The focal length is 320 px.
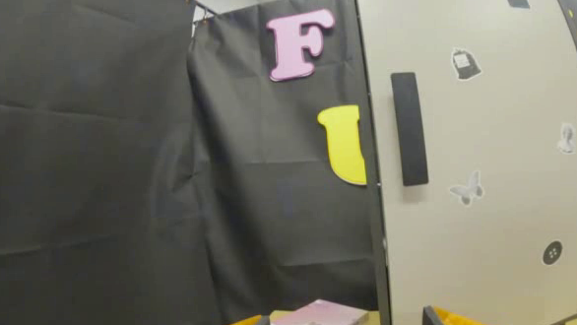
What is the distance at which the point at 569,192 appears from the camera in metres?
0.323

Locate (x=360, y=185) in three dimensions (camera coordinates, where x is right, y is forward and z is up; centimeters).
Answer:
(23.5, 100.9, -8.8)

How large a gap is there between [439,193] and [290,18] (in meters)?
1.156

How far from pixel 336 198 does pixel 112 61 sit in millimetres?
923

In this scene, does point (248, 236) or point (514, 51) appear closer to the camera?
point (514, 51)

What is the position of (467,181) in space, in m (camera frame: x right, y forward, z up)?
(0.233, 0.365, -0.031)

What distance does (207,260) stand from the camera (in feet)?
3.547

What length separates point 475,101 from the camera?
1.205 ft

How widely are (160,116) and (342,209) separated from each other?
741 millimetres

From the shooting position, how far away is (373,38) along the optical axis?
408 millimetres

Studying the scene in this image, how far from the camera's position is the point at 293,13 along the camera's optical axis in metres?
1.239

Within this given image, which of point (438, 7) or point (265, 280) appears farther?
point (265, 280)

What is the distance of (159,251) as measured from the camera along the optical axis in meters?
0.931

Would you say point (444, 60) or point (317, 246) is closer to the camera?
point (444, 60)

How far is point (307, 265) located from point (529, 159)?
0.813 metres

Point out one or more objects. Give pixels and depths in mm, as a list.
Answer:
- cabinet door (487, 147): 360 mm

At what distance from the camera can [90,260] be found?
716 mm

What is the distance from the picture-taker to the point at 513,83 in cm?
35.3
